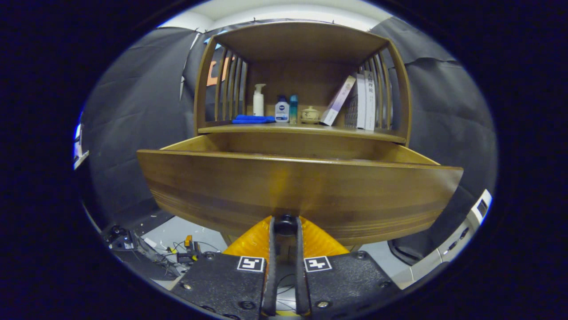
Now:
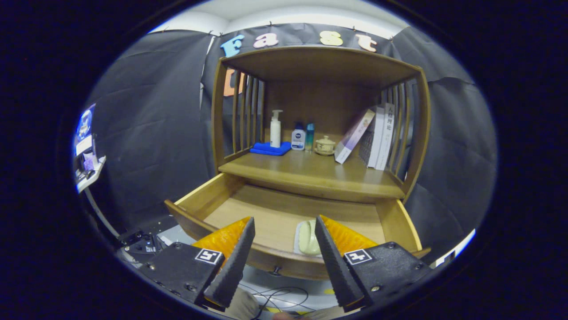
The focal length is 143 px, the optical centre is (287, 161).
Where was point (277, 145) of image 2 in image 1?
[260, 114]
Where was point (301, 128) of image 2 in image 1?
[284, 100]
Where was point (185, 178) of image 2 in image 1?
hidden
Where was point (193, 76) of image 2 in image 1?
[176, 69]
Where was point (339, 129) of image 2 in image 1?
[322, 101]
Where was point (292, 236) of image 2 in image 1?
hidden
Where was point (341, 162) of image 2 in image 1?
[329, 124]
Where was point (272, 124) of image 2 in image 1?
[255, 97]
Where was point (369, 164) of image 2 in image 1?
[358, 125]
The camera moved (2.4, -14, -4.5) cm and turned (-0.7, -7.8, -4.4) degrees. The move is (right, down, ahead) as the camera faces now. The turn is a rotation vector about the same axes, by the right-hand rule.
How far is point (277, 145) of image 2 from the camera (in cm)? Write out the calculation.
Match in image 1: (260, 114)
Lens distortion: too large to triangulate
Depth by eye ~ 61.5 cm
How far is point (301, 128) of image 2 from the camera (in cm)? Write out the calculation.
Match in image 1: (284, 100)
Lens distortion: too large to triangulate
Depth by eye ~ 60.7 cm
